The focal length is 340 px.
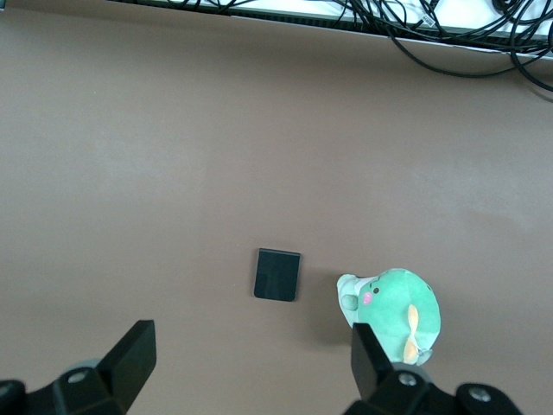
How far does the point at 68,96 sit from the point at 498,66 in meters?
0.766

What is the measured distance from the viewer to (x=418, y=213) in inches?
23.07

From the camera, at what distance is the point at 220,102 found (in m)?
0.589

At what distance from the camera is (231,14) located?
1.947ft

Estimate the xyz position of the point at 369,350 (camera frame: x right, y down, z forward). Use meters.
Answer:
(0.033, 0.052, 0.122)

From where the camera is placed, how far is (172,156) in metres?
0.588

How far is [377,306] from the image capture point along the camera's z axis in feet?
1.388

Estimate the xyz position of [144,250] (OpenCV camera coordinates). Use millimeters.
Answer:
(-235, 73, 586)

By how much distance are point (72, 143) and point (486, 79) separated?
29.28 inches

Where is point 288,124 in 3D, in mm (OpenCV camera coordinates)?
(17, -147, 588)

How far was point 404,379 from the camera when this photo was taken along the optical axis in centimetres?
10.3

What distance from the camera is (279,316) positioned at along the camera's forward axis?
23.01 inches

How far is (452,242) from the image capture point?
58.5 cm

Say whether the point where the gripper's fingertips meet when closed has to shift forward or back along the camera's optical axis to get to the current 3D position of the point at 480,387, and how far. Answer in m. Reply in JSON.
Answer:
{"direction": "back", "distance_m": 0.067}

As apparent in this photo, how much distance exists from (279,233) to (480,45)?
0.492 metres

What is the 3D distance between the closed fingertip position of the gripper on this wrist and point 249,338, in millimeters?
454

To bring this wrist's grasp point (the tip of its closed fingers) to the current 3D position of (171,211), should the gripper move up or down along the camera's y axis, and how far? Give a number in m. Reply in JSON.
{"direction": "up", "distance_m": 0.055}

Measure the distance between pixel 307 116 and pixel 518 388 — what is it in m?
0.604

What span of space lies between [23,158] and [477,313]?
2.779ft

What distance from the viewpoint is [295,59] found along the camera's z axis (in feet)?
1.934

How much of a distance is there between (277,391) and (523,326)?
446 mm

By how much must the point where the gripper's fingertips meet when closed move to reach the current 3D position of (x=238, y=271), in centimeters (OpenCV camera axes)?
(-6.0, 4.9, 42.2)
